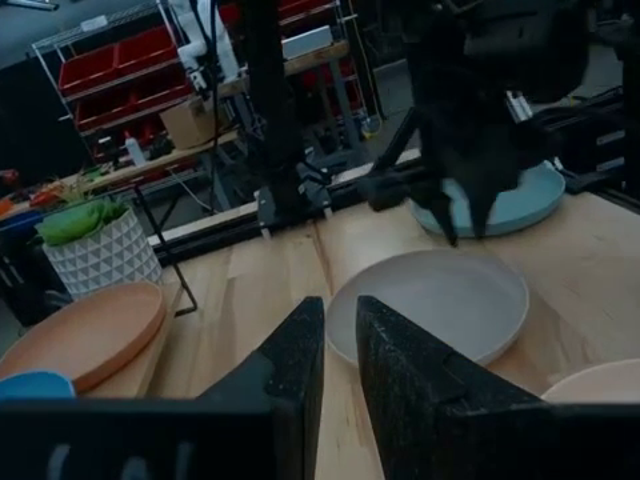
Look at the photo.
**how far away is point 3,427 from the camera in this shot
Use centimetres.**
I'd estimate 3.3 centimetres.

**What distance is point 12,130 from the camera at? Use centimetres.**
Point 12,130 sits about 349.5 centimetres away.

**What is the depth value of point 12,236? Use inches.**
Its depth is about 100.3 inches.

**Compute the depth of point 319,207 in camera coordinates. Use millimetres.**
704 millimetres, roughly.

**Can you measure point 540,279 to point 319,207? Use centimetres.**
Approximately 36.6 centimetres.

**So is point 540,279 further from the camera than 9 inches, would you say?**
Yep

